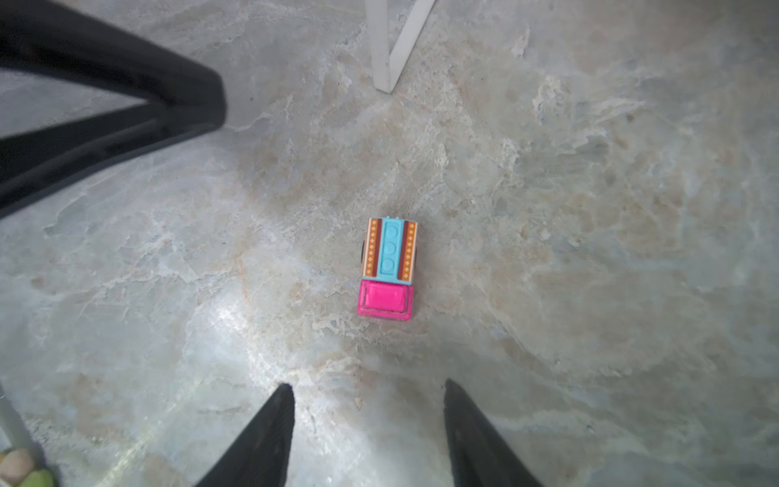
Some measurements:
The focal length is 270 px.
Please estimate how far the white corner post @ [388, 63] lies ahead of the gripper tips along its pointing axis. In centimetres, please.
Estimated 12.0 cm.
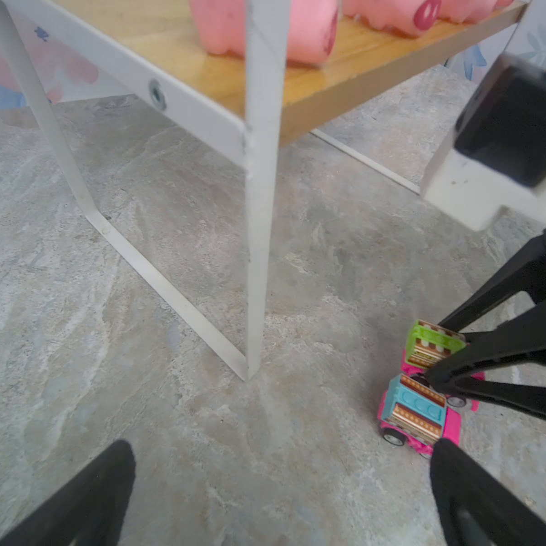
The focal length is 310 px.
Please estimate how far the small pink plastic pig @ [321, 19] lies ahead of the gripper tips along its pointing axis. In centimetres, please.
Estimated 5.0 cm.
